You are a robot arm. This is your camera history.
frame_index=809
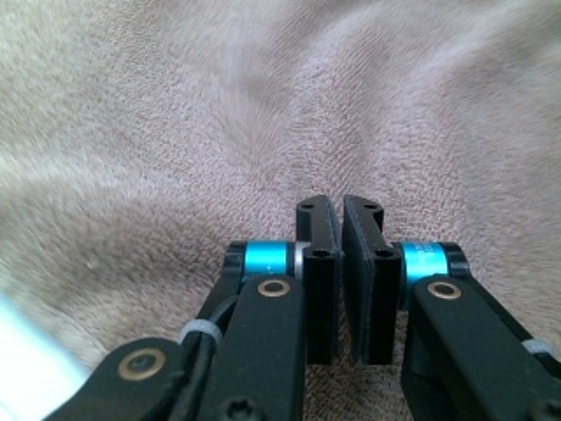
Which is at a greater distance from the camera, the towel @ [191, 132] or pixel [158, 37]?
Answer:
pixel [158, 37]
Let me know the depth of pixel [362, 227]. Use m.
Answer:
about 0.088 m
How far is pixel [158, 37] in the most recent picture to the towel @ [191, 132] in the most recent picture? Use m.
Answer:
about 0.063 m
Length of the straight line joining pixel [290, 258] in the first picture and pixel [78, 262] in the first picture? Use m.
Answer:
about 0.078 m
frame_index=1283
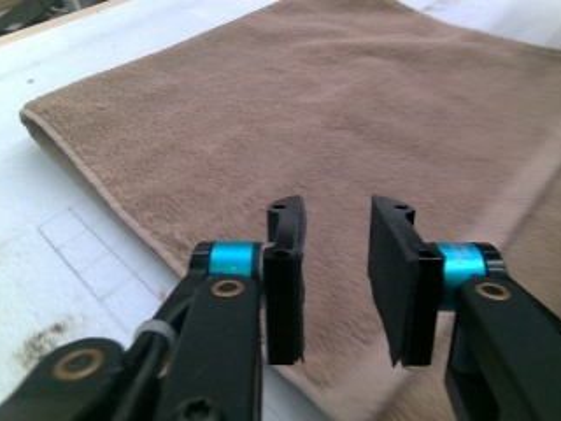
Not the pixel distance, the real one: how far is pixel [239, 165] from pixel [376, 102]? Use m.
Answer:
about 0.118 m
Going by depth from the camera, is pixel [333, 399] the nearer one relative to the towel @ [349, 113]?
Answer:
yes
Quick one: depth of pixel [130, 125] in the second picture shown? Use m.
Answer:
about 0.283 m
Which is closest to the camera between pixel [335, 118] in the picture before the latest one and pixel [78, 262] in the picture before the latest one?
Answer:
pixel [78, 262] in the picture before the latest one
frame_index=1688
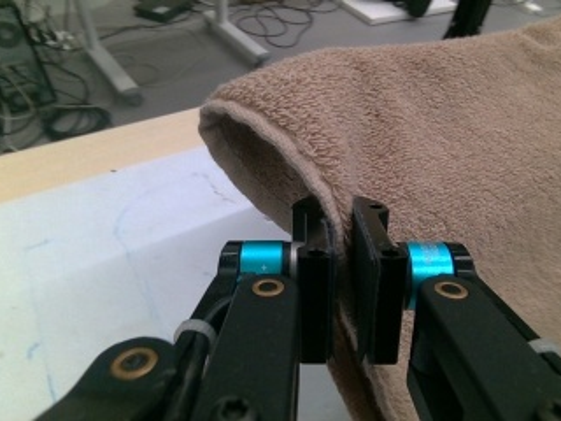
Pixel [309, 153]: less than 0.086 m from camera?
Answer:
no
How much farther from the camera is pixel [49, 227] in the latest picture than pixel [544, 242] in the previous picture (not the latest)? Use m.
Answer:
0.051 m
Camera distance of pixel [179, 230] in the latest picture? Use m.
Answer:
about 0.252 m
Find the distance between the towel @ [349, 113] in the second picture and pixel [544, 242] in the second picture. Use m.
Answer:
about 0.154 m
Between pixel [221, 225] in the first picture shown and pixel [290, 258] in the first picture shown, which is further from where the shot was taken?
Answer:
pixel [221, 225] in the first picture shown
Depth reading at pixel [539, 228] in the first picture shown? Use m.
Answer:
about 0.132 m
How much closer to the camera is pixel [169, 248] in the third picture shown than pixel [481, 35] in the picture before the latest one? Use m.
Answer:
0.102 m
